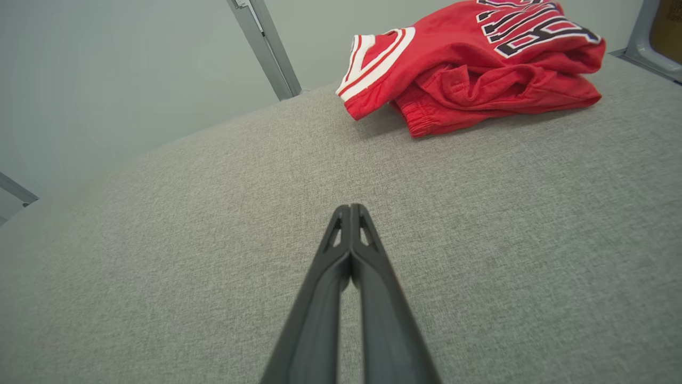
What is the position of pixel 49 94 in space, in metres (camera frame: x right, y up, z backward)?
(-0.756, 0.247, -0.640)

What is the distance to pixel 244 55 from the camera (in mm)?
638

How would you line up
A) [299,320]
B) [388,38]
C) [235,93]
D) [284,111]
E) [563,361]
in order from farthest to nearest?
1. [235,93]
2. [284,111]
3. [388,38]
4. [563,361]
5. [299,320]

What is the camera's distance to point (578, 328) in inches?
4.76

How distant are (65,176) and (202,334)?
1018 millimetres

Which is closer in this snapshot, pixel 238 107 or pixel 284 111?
pixel 284 111

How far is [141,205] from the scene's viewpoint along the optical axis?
11.94 inches

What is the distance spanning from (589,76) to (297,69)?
0.592m

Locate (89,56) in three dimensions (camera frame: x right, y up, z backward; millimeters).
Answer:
(-603, 318, -599)

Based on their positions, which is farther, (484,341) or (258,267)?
(258,267)

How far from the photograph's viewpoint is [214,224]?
23.6cm

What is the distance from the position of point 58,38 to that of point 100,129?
0.784ft

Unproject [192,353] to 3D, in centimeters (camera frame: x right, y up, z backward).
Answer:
(-9.7, -10.7, -16.9)

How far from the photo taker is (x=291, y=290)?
0.175 metres

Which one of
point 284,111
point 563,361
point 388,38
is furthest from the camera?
point 284,111

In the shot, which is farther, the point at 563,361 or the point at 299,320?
the point at 563,361

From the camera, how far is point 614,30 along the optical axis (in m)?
0.631

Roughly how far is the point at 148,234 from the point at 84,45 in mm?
645

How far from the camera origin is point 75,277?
0.258m

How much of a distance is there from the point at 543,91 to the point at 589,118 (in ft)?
0.157

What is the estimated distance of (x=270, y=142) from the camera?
30.6 centimetres

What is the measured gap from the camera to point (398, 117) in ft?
0.855

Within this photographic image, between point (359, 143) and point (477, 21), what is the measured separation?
0.505ft
